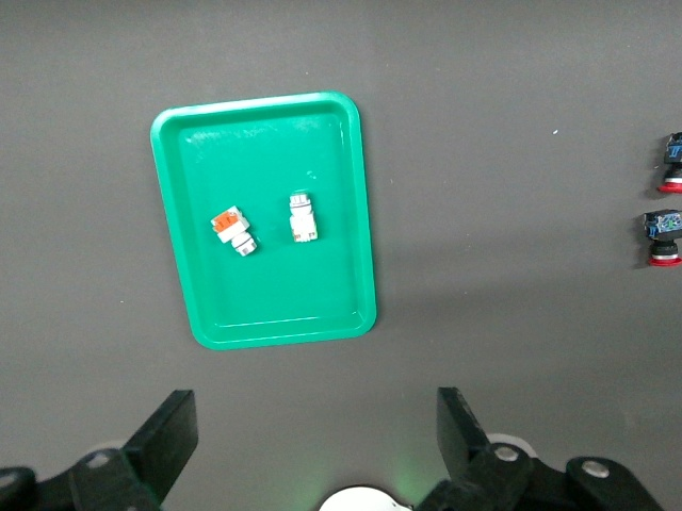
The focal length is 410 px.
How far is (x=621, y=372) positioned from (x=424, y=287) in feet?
1.152

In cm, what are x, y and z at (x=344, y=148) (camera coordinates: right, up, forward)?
(0.1, 14.6, 54.0)

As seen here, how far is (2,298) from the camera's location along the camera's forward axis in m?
0.596

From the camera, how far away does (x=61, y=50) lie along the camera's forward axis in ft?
1.679

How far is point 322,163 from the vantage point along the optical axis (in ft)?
1.812

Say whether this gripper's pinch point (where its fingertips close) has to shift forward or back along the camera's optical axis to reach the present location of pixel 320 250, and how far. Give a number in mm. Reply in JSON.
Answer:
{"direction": "forward", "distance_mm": 420}

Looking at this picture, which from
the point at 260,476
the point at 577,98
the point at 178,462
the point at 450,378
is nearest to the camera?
the point at 178,462

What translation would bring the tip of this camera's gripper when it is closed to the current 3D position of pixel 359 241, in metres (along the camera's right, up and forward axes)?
(0.031, 0.088, 0.391)

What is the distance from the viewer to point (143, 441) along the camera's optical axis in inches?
4.58

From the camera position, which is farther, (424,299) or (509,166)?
(424,299)

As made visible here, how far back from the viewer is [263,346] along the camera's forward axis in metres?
0.596

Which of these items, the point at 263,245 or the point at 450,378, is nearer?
the point at 263,245

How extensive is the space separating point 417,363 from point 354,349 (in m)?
0.100

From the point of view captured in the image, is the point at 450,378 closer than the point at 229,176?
No

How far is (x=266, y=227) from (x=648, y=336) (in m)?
0.601

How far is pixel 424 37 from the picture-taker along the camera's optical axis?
51.5 cm

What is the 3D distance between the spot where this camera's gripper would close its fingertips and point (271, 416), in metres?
0.538

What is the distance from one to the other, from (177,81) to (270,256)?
0.255 meters

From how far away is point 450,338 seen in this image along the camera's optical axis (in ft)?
2.050

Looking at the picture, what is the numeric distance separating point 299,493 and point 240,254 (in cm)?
42.8

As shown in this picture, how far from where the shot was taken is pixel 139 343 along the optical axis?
61.9 centimetres

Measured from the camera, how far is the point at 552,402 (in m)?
0.658

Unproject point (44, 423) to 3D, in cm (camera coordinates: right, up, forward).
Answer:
(-47.9, -26.1, 65.3)

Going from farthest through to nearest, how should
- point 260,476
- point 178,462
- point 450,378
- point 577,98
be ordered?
point 260,476, point 450,378, point 577,98, point 178,462

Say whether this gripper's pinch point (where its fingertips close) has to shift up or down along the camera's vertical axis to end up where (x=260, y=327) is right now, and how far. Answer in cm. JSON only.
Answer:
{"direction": "down", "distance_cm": 3.7}

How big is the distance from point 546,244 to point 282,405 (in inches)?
18.30

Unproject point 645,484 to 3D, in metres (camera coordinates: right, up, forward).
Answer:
(0.516, -0.386, 0.704)
